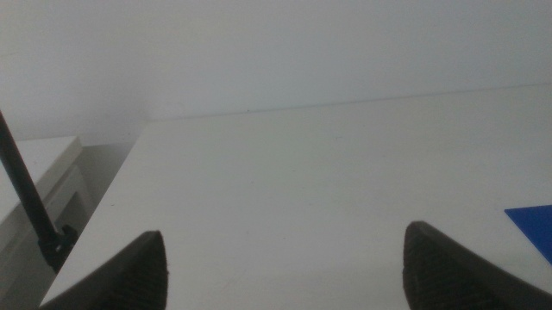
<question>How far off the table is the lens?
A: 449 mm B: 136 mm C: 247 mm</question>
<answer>C</answer>
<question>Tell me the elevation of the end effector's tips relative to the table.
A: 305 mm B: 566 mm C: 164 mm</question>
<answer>C</answer>
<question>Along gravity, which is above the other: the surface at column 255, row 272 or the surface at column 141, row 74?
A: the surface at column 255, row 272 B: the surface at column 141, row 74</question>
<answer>B</answer>
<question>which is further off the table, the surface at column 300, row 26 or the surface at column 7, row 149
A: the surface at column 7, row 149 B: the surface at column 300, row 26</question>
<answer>B</answer>
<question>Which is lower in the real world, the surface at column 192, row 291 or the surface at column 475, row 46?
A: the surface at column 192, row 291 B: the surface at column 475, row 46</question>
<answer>A</answer>
